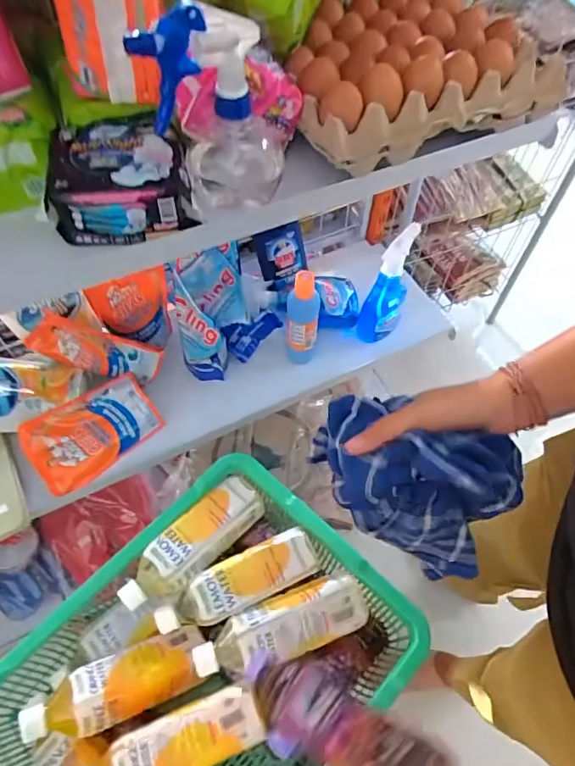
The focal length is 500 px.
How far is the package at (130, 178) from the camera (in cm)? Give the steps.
Opposite edges: (45, 188), (188, 188)
True size: about 13.1 cm
Apparent size = 188 - 45 = 143 px
Distance = focal length * true size / apparent size = 500 * 13.1 / 143 = 45.8 cm
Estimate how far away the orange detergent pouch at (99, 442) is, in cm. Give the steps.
Opposite edges: (31, 466), (154, 405)
True size: about 20.9 cm
Apparent size = sqrt((154 - 31)^2 + (466 - 405)^2) = 137 px
Distance = focal length * true size / apparent size = 500 * 20.9 / 137 = 76.3 cm
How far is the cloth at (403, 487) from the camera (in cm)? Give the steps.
Opposite edges: (326, 414), (520, 503)
True size: about 17.3 cm
Apparent size = sqrt((520 - 326)^2 + (503 - 414)^2) = 213 px
Distance = focal length * true size / apparent size = 500 * 17.3 / 213 = 40.6 cm
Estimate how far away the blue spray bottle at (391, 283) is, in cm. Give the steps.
Opposite edges: (410, 223), (376, 342)
True size: about 20.5 cm
Apparent size = sqrt((410 - 376)^2 + (342 - 223)^2) = 124 px
Distance = focal length * true size / apparent size = 500 * 20.5 / 124 = 82.7 cm
